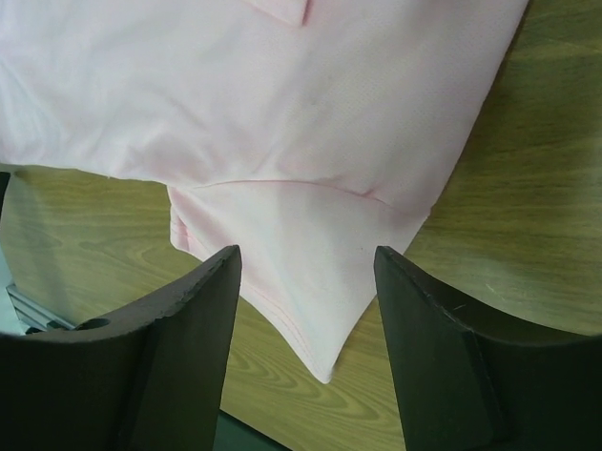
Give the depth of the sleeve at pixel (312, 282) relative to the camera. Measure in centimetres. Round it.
About 23 centimetres
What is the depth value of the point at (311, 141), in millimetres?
About 194 millimetres
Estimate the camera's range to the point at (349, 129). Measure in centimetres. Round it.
About 18 centimetres
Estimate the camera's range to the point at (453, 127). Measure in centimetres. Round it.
About 15 centimetres
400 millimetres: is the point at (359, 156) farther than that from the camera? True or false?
False
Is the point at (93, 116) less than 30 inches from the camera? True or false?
True
